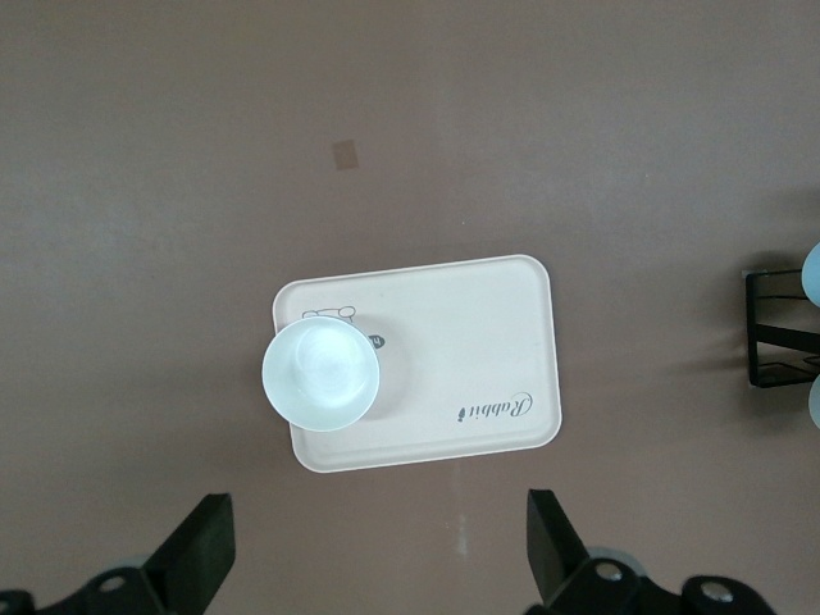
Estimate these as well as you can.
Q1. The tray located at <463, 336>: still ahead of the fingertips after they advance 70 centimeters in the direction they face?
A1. no

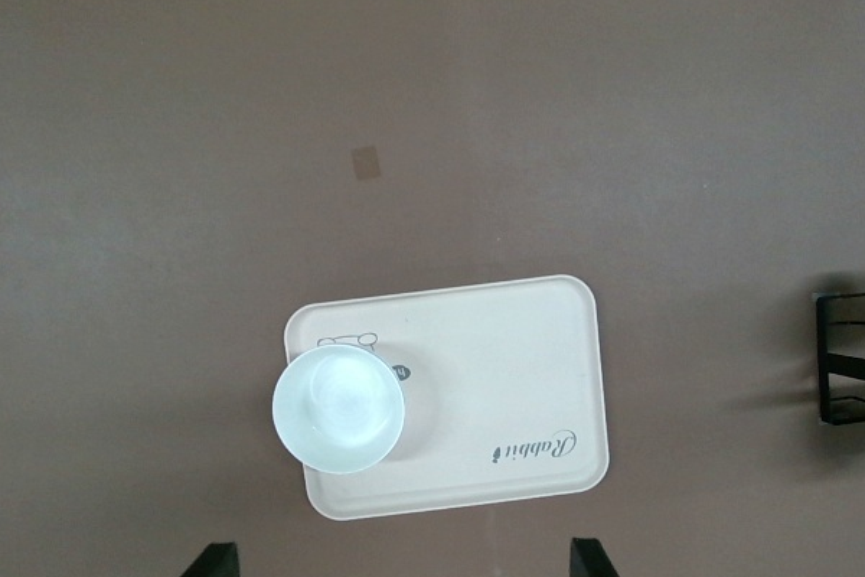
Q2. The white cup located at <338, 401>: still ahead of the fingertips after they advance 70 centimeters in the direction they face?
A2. no

